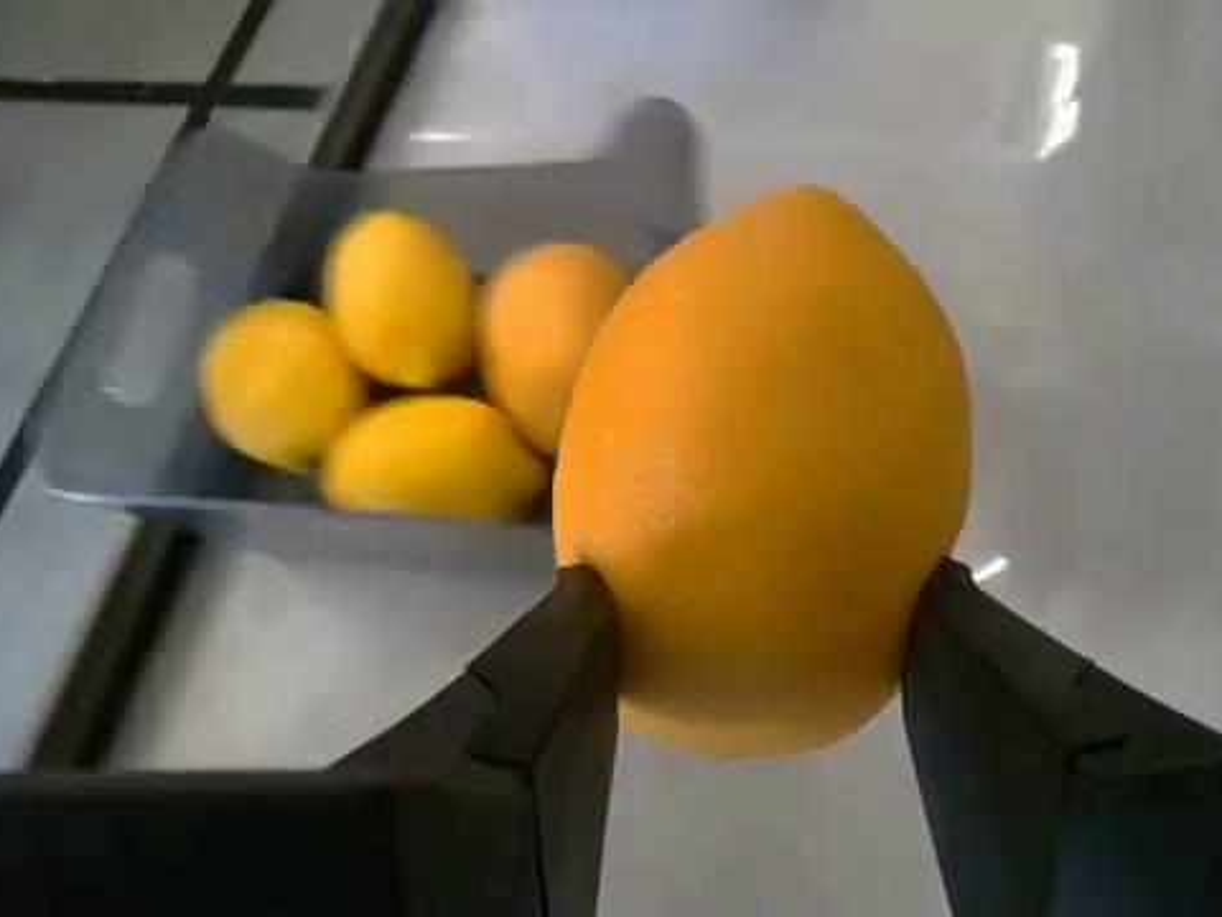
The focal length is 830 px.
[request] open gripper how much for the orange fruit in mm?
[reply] 51 mm.
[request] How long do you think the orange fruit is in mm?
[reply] 75 mm.
